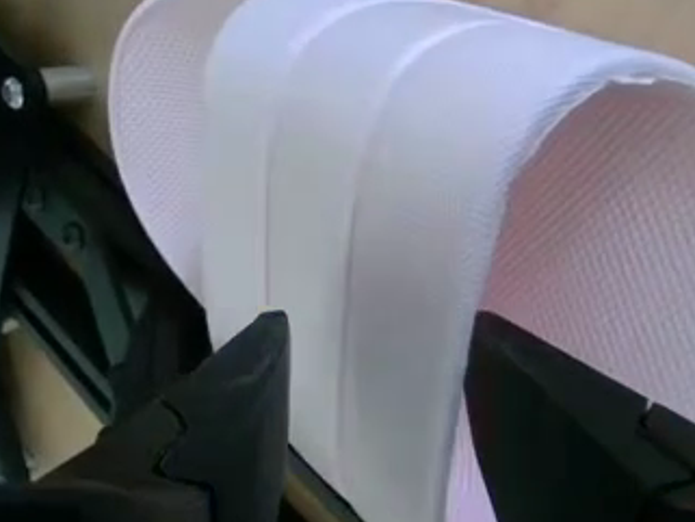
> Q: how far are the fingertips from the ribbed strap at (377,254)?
About 0.015 m straight-line.
